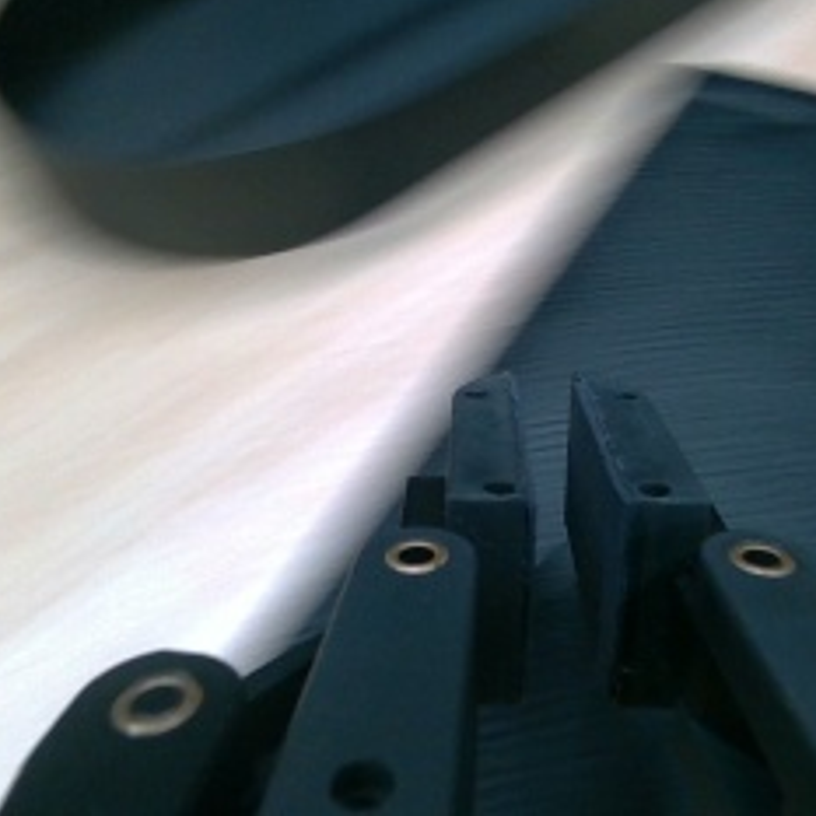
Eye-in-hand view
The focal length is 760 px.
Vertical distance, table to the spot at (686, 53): 0.0 cm
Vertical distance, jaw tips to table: 3.5 cm
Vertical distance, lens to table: 13.1 cm
